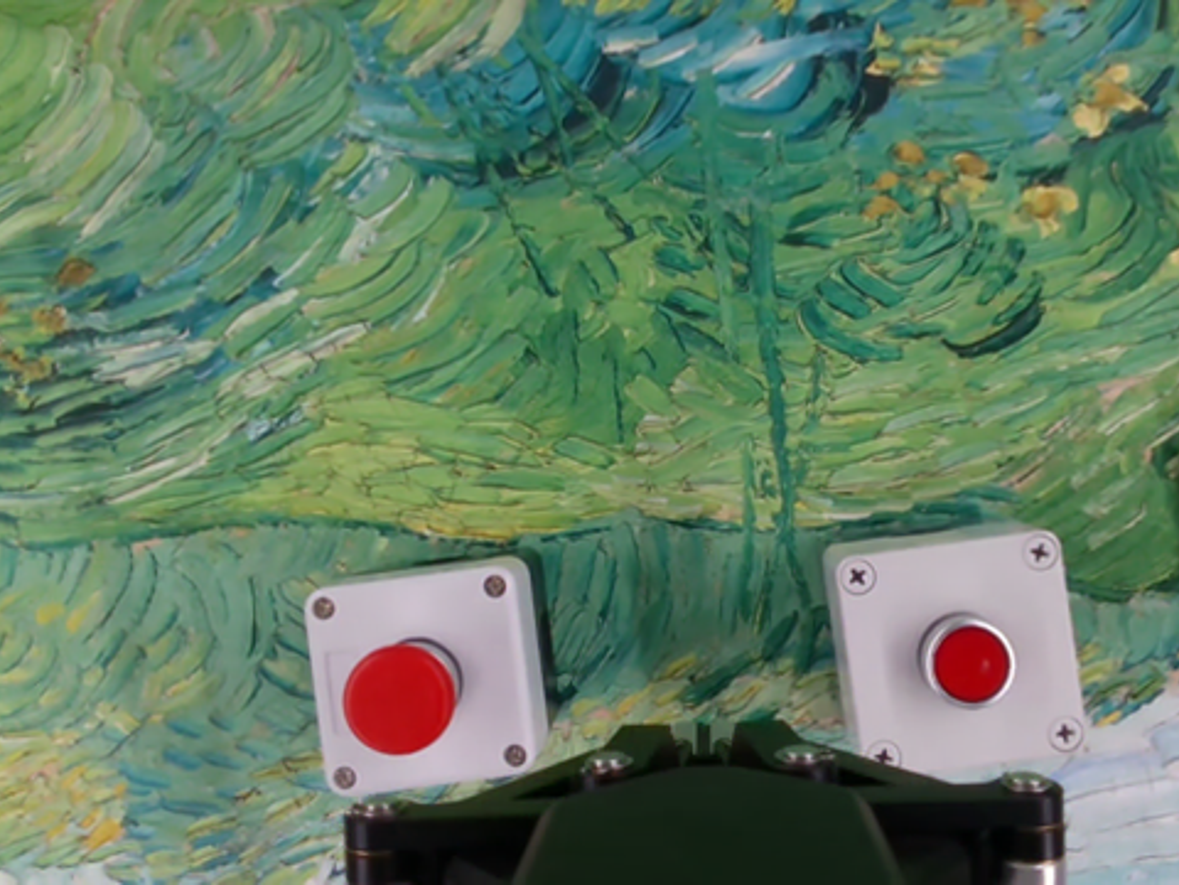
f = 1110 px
Along the camera's viewing axis, the red cap at 399,696 is 349 mm out.
To grasp the red cap at 399,696, the gripper must open about 34 mm.
